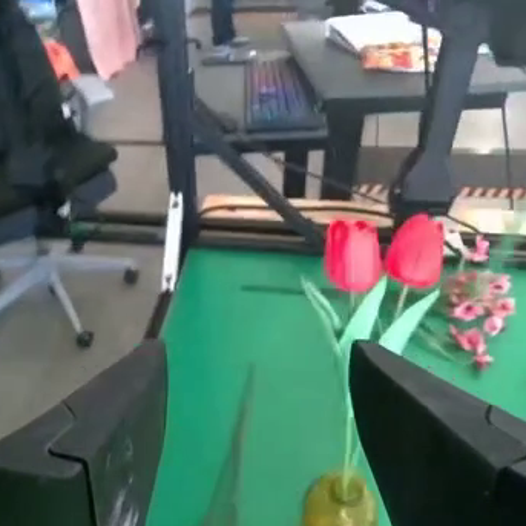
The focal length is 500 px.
Input: I'm the arm. In my wrist camera, how far is the yellow vase above or below where I'm pointing? Report lengths in centimeters. Just the number. Count up as positive.
Output: -24
Input: How much more forward travel do the fingers need to be level with the yellow vase? Report lengths in centimeters. Just the number.
Output: 20
Input: In which direction and by how much should the end effector translate sideways to align with the yellow vase? Report lengths in centimeters. Just the number. Count left as positive.
Output: -9
